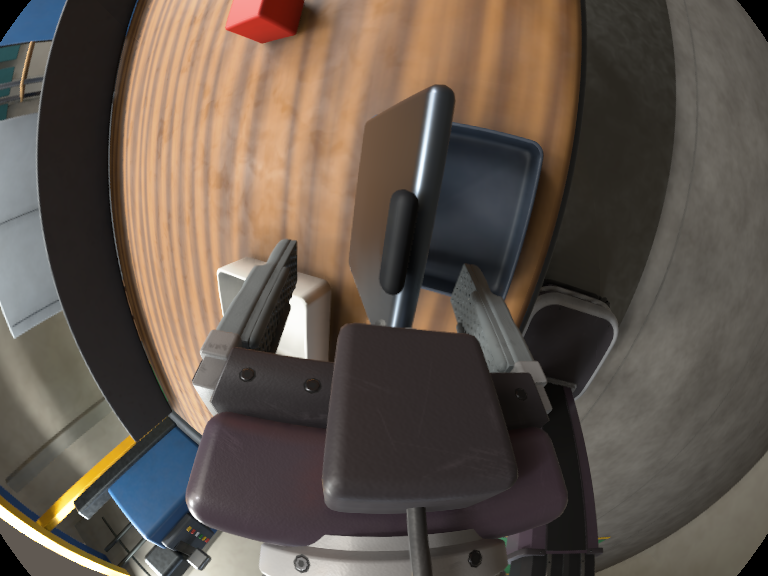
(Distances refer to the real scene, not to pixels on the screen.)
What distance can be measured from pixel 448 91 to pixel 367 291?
0.348 feet

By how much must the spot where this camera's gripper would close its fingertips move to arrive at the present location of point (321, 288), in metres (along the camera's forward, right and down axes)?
(0.107, -0.059, 0.010)

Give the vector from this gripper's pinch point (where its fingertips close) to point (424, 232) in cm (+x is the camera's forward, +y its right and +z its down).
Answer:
(-6.4, 1.7, -1.0)

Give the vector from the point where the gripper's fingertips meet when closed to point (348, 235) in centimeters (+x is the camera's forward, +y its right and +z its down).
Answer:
(9.8, -3.1, -4.0)

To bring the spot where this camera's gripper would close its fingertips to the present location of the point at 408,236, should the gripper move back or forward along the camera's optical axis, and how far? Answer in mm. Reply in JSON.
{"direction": "back", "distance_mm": 74}

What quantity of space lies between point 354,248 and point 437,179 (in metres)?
0.11

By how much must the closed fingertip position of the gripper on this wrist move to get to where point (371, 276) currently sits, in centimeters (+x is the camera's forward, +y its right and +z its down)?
(-1.7, -0.4, 0.4)

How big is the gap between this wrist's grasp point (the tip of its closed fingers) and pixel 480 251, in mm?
104

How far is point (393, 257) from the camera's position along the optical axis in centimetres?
8.7

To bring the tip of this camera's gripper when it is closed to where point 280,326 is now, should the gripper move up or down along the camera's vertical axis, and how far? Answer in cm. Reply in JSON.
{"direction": "down", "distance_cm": 2.8}

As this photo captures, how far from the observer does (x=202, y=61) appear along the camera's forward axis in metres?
0.23

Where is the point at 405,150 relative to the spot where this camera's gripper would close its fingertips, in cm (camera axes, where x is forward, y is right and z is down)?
(-6.4, 1.1, -4.2)

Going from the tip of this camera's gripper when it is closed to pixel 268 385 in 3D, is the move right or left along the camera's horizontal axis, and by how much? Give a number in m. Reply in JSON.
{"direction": "left", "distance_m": 0.027}

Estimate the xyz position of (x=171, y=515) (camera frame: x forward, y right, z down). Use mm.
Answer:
(1756, -2560, 2741)

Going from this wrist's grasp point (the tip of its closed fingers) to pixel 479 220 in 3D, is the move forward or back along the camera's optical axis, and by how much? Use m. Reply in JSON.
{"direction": "forward", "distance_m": 0.050}

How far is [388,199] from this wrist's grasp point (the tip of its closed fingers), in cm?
5.2

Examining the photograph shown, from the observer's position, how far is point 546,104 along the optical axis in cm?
15.5

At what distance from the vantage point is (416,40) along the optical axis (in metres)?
0.17

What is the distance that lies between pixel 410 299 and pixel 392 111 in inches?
3.42

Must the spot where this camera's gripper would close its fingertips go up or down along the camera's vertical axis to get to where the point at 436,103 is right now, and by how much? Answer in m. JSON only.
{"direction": "up", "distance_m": 0.050}
